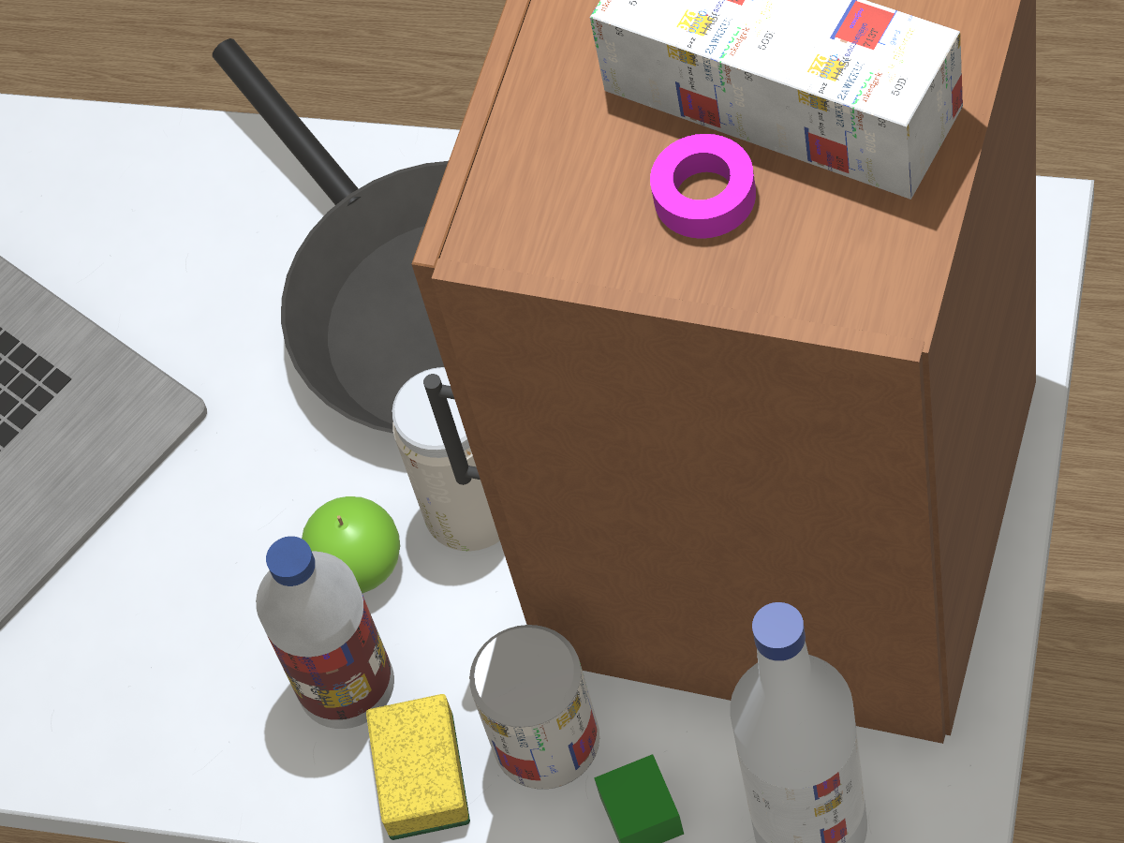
Query: Is the bottle at column 323, row 634 less than 4 m from the camera? Return a boolean.
Result: True
Query: Is the sponge at column 417, row 767 less than 0.8 m from the camera? Return a boolean.
Result: False
Query: Is the block at column 639, row 803 less than 4 m from the camera? Return a boolean.
Result: True
Query: Is the surface at column 409, row 801 less than 5 m from the camera? Return a boolean.
Result: True
Query: Is the surface at column 1050, row 598 less than 7 m from the camera? Return a boolean.
Result: True
Query: Is the surface at column 1026, row 362 less than 4 m from the camera? Return a boolean.
Result: True
Query: At what distance from the camera does the surface at column 597, row 596 appear? In metres, please. Number only.
Result: 2.01
